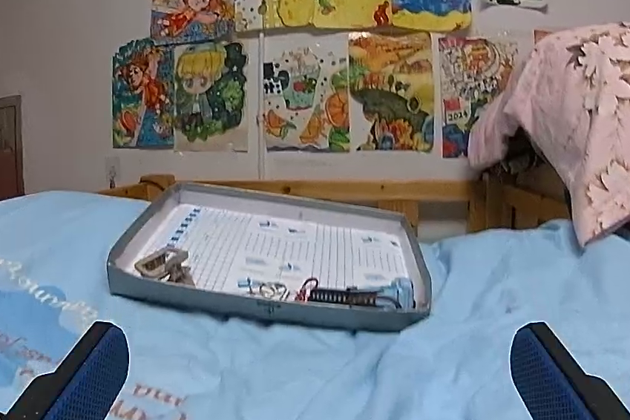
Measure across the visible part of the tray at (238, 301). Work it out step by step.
True span ~ 36.4 cm
Edge pixels: (120, 237), (429, 281)
Span in the image = sqrt((429 - 120)**2 + (281 - 237)**2) = 312 px
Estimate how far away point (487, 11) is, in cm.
123.1
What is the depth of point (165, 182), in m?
1.370
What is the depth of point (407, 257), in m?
0.579
